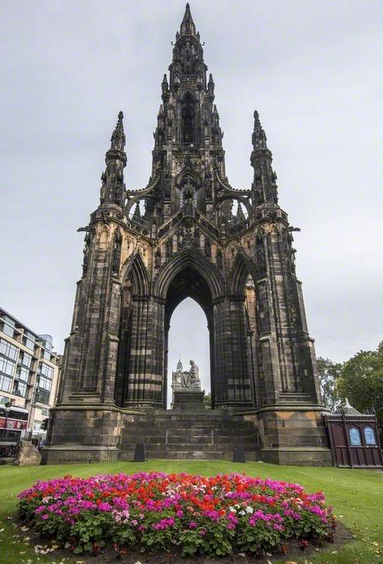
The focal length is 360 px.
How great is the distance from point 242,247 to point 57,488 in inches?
794

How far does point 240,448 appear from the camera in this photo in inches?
625

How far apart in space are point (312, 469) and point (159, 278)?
49.6 ft

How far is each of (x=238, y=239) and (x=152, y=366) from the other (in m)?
10.6

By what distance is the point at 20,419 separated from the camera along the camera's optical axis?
37962mm

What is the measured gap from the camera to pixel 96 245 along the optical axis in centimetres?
2206

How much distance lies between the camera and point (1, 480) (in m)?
11.8

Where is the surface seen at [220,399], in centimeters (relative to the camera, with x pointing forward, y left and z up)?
(2352, -189, -762)

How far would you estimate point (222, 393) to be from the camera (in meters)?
23.5

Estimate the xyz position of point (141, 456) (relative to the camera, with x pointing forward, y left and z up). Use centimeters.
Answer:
(1563, 216, -758)

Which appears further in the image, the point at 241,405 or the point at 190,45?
the point at 190,45

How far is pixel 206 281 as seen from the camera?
2679 centimetres

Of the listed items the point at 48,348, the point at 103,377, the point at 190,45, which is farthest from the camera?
the point at 48,348

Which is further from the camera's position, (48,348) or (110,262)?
(48,348)

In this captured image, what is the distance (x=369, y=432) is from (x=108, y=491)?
50.1 ft

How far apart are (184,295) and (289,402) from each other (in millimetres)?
15429

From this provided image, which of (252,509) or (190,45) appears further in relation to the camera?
(190,45)

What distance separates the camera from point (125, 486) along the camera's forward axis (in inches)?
288

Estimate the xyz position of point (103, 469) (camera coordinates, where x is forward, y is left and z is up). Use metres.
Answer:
(13.32, 3.28, -6.95)

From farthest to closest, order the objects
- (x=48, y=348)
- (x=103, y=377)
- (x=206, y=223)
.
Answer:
(x=48, y=348)
(x=206, y=223)
(x=103, y=377)

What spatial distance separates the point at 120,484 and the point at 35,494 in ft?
5.38

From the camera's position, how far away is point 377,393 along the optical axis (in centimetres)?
3552

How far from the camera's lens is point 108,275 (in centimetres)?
2137
